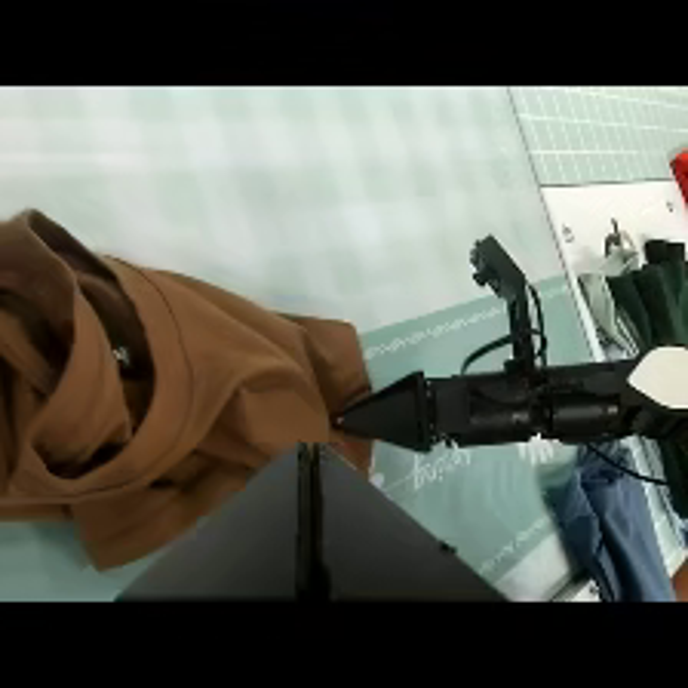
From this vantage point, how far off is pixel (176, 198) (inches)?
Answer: About 21.4 in
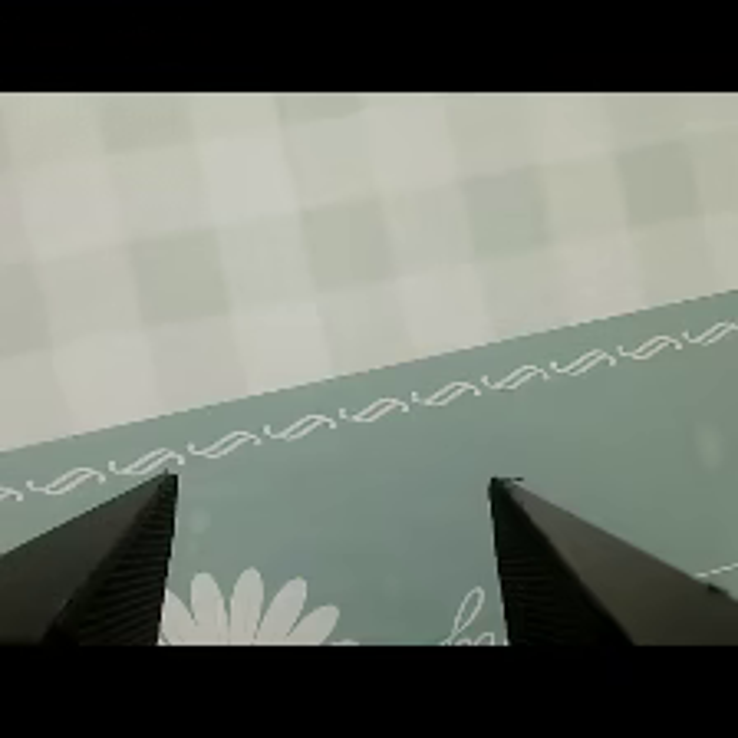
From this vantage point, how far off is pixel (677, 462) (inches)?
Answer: About 15.4 in
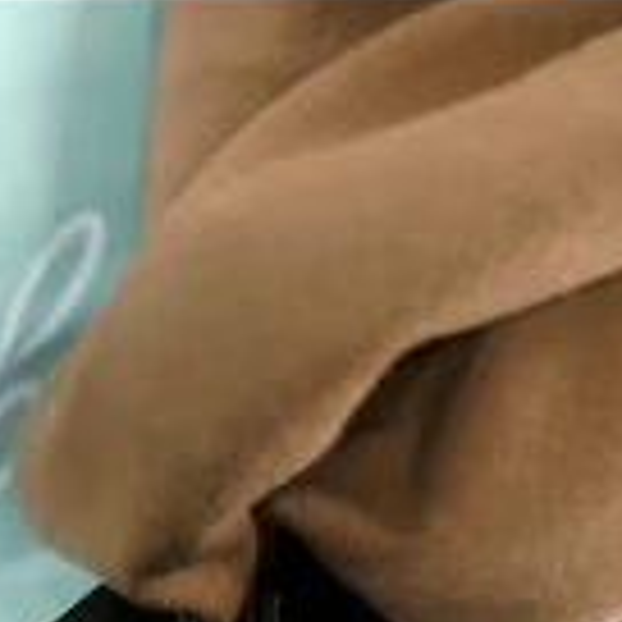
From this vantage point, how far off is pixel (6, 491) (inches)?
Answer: About 5.8 in
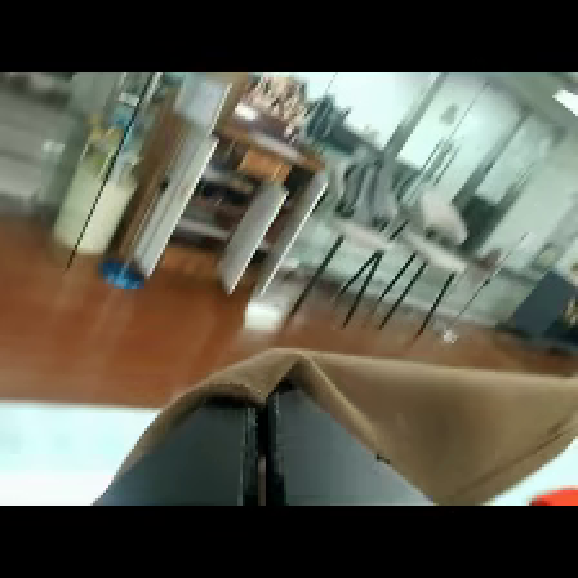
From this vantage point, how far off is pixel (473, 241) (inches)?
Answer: About 146.4 in
